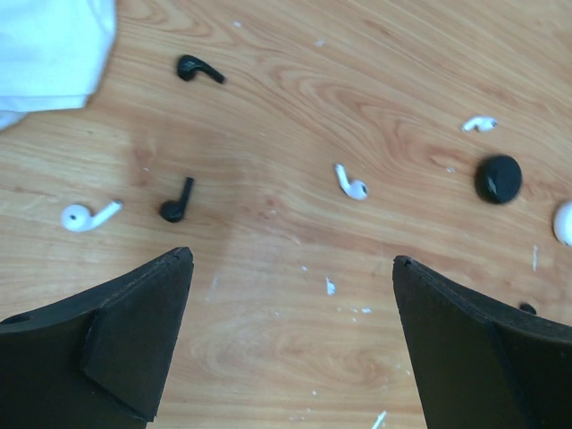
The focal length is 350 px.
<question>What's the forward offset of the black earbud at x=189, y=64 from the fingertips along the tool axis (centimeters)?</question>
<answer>13.6cm.</answer>
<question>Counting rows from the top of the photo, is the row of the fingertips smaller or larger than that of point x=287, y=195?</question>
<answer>The row number is larger for the fingertips.</answer>
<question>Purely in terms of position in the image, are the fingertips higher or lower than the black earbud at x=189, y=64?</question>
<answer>In the image, the fingertips appear lower than the black earbud at x=189, y=64.</answer>
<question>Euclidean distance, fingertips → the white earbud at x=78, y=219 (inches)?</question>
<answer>My estimate: 5.5in.</answer>
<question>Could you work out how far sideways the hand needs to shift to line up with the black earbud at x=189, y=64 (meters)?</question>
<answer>Should be 0.068m left.</answer>
